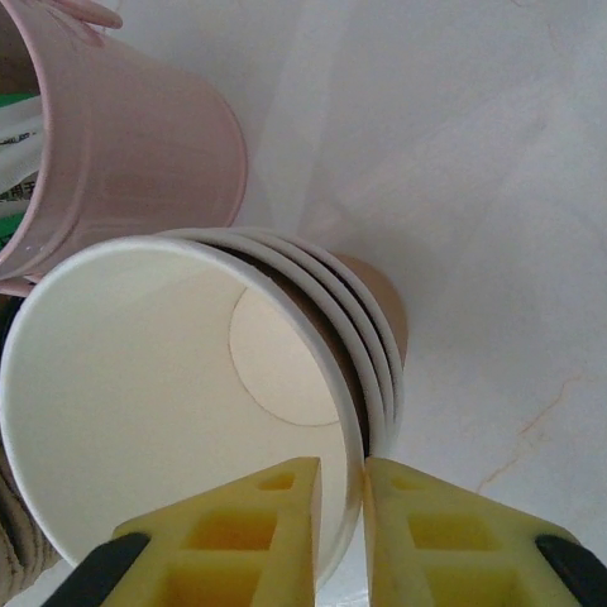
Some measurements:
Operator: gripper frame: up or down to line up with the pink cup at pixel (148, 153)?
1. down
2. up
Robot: 2
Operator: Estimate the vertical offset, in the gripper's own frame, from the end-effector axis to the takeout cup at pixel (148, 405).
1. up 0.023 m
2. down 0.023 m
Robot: 2
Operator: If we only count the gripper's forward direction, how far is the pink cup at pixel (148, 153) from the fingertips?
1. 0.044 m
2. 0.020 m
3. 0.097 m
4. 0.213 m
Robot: 3
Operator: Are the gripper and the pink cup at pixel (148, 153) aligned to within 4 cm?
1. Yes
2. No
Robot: 2
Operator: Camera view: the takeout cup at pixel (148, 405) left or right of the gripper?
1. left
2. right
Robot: 1
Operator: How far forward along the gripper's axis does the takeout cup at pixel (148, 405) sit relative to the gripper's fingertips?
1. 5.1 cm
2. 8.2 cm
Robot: 1
